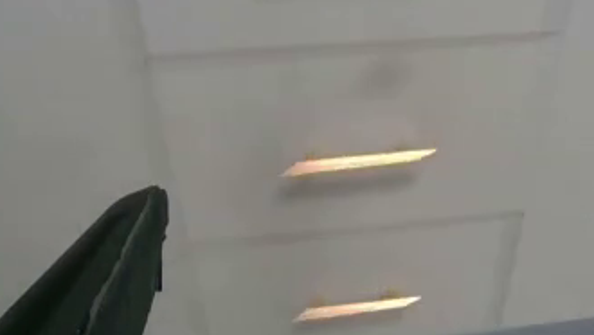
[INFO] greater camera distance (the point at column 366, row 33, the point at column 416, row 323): the point at column 416, row 323
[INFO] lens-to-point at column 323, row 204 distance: 26.8 in
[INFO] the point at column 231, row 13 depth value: 21.7 in
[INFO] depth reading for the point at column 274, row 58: 22.7 in
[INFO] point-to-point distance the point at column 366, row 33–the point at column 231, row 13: 5.0 in
